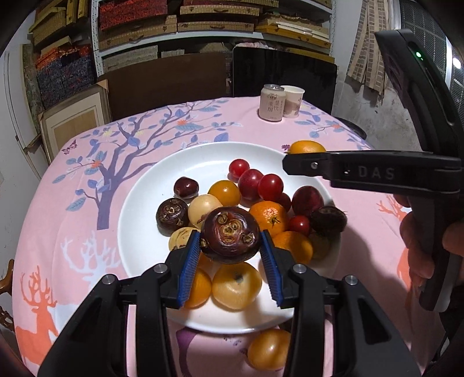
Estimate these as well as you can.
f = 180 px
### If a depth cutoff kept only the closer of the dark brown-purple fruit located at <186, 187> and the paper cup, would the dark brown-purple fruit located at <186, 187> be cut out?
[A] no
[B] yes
A

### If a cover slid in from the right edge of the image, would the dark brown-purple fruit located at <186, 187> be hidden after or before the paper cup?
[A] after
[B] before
A

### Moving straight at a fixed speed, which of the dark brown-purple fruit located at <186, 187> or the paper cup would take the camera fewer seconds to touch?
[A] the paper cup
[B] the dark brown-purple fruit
B

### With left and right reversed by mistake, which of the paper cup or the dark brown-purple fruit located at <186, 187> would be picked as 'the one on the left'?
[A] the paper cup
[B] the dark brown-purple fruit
A

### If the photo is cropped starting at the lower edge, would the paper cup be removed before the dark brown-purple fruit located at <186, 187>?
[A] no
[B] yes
A

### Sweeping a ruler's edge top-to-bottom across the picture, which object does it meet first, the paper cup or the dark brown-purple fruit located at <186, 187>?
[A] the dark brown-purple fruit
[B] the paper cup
B

